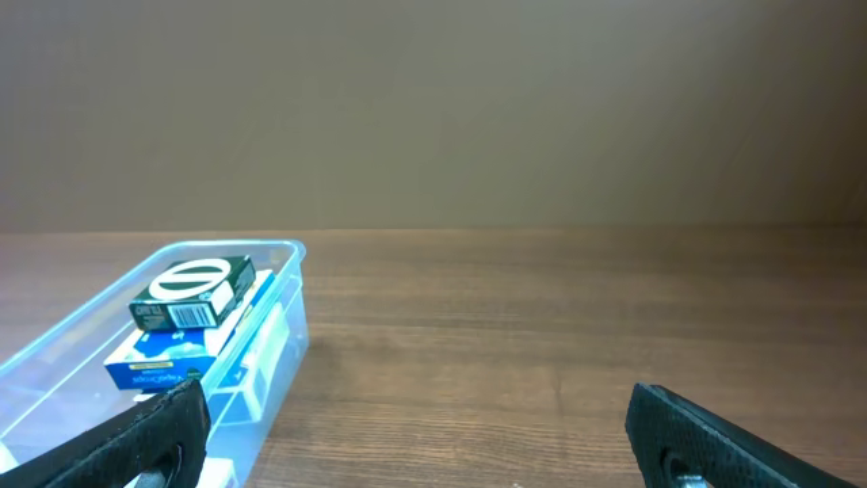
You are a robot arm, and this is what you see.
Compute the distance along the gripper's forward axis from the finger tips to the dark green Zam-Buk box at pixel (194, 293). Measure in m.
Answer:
0.191 meters.
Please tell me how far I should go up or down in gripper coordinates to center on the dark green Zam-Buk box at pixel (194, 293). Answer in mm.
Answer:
89 millimeters down.
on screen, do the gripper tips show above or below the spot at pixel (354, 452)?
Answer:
Above.
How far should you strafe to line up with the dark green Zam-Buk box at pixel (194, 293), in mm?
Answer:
166 millimeters to the left.
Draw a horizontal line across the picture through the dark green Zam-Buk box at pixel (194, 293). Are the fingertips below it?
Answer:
Yes.
